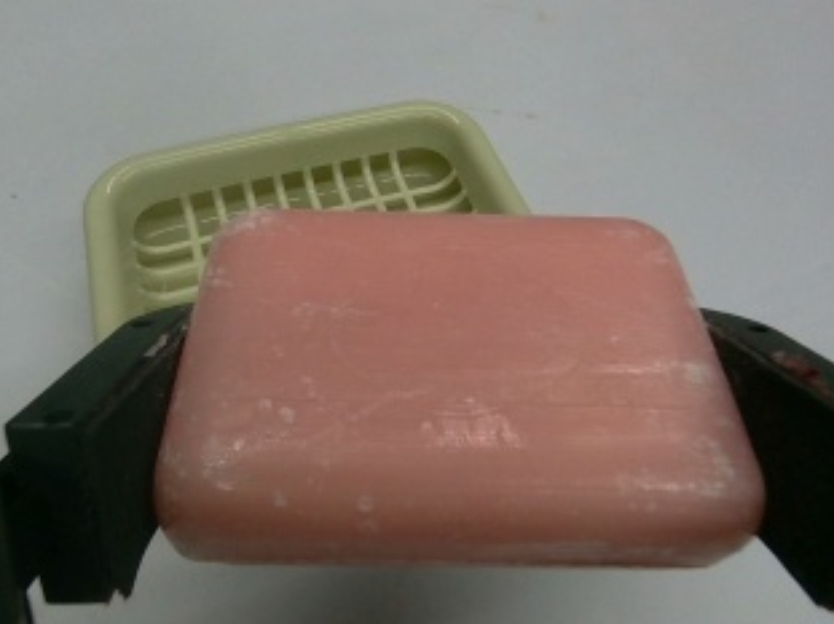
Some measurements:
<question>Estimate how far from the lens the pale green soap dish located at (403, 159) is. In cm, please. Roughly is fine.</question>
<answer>It's 20cm away.</answer>
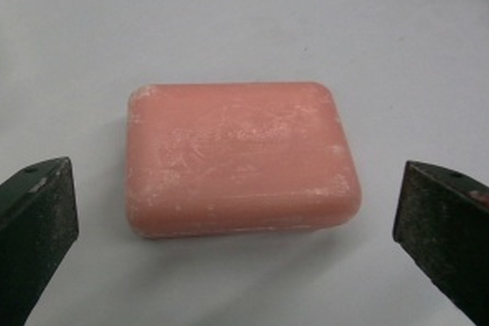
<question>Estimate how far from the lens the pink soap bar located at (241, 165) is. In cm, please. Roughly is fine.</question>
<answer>It's 12cm away.</answer>
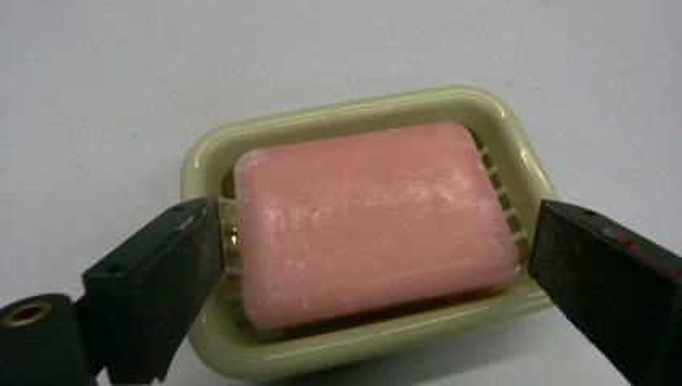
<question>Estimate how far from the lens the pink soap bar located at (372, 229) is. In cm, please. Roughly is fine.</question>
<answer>It's 10cm away.</answer>
